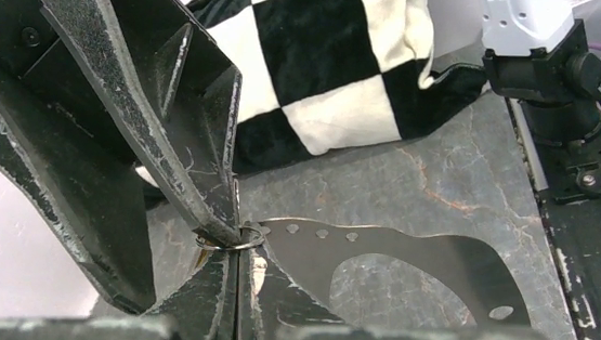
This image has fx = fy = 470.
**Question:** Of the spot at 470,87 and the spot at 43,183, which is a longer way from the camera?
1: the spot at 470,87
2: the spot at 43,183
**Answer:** 1

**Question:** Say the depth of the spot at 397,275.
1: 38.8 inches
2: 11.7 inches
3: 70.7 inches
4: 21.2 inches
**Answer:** 4

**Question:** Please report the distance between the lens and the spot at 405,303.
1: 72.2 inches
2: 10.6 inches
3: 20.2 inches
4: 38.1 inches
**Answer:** 3

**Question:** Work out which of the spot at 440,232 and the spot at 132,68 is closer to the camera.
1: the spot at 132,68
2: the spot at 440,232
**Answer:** 1

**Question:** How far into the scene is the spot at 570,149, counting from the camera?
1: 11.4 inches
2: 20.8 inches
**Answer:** 2

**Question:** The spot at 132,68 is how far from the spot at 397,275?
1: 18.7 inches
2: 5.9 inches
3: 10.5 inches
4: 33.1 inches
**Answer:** 1

